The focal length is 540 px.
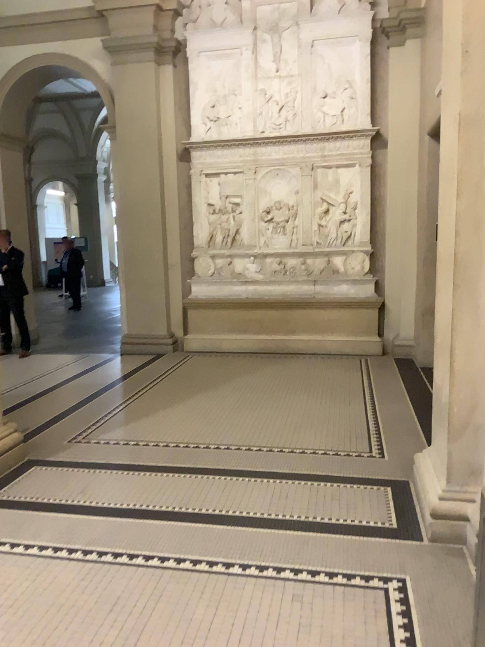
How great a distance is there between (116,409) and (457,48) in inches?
149

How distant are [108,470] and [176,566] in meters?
1.28

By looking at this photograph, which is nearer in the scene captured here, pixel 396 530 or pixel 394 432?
pixel 396 530

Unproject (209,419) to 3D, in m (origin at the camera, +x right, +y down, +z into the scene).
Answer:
(-0.29, 0.83, 4.57)

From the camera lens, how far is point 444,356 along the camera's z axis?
2.87 m

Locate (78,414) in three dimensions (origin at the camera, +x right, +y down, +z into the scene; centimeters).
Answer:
(-145, 82, 472)

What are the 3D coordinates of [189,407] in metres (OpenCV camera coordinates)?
(-0.49, 0.78, 4.89)

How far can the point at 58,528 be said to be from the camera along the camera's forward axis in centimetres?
290

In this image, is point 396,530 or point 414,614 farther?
point 396,530

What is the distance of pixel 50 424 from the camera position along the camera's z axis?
4.44 meters

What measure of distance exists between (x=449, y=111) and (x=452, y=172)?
28 centimetres

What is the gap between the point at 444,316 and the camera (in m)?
2.86

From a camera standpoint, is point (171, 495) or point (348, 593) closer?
point (348, 593)

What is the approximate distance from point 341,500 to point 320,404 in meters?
1.75

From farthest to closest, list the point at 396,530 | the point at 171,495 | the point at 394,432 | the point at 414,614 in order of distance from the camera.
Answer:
the point at 394,432 > the point at 171,495 > the point at 396,530 > the point at 414,614

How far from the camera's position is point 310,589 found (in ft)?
7.73

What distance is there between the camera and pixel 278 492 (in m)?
3.28

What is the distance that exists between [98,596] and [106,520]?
645 millimetres

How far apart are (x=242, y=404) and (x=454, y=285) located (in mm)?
2596

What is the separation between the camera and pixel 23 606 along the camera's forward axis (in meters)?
2.29

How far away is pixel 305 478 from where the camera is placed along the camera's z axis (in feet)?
11.4

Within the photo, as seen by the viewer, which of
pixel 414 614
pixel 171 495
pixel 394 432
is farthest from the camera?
pixel 394 432

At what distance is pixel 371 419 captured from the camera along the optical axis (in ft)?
14.8
